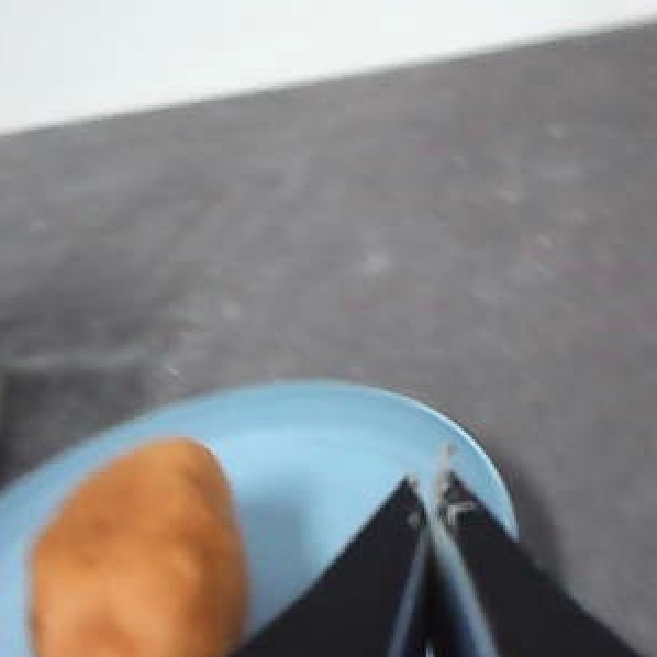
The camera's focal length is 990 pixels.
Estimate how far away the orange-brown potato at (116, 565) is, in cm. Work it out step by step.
Real size ≈ 5.5 cm
Edge pixels: (32, 571), (243, 558)
Size in the image = √((243 − 32)² + (571 − 558)²) = 211 px
Depth = focal length × real size ÷ size in the image = 990 × 5.5 ÷ 211 = 25.8 cm
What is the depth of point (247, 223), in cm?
58.8
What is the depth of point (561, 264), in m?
0.456
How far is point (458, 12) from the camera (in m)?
0.764
